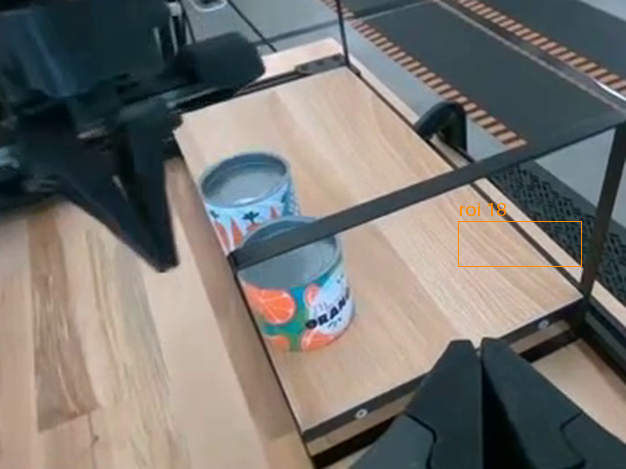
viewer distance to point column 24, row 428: 16.6 inches.
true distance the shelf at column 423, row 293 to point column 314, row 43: 21.3 inches.
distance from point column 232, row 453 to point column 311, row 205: 7.8 inches.
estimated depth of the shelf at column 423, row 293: 15.1 inches.
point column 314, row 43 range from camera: 32.5 inches.
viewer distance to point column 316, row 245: 13.9 inches.
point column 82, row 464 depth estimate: 15.3 inches.
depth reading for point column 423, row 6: 126.6 inches.
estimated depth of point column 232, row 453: 14.7 inches.
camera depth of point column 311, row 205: 18.8 inches.
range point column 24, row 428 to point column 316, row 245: 9.6 inches.
